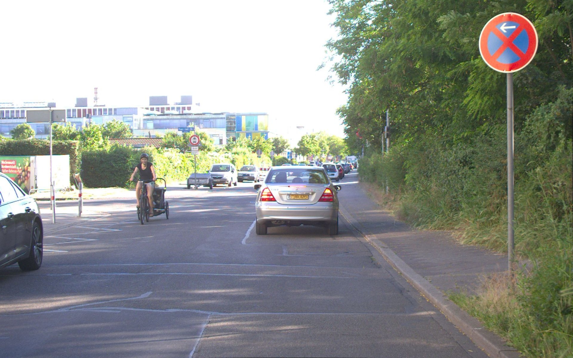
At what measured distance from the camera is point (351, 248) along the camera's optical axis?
17.8m

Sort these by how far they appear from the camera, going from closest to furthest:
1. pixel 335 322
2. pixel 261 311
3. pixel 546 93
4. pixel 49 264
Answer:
1. pixel 335 322
2. pixel 261 311
3. pixel 49 264
4. pixel 546 93

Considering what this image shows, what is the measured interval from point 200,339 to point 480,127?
14.2 metres

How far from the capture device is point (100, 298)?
37.2 ft

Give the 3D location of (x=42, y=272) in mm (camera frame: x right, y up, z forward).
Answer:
(-3402, -1350, 14347)

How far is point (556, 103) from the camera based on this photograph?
1688cm

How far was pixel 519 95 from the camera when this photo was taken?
20.3m

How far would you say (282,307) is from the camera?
1072cm

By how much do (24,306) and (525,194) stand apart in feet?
28.7

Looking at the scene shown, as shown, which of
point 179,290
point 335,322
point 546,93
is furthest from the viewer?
point 546,93

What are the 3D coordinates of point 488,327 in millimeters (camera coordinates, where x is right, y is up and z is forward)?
(1824, -1351, 9163)

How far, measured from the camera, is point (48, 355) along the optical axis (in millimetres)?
7977

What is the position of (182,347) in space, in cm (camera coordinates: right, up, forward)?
(-83, -140, 838)

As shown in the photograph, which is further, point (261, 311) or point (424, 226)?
point (424, 226)

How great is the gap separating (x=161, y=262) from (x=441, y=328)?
671 cm

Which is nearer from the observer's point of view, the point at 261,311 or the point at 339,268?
the point at 261,311

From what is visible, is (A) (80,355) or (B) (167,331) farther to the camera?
(B) (167,331)

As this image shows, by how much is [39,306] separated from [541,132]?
9271mm

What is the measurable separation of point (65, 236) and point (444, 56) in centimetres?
878

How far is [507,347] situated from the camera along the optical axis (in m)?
8.22

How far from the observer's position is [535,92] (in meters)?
19.7

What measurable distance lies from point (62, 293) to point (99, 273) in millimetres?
2087

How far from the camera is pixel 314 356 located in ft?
26.3
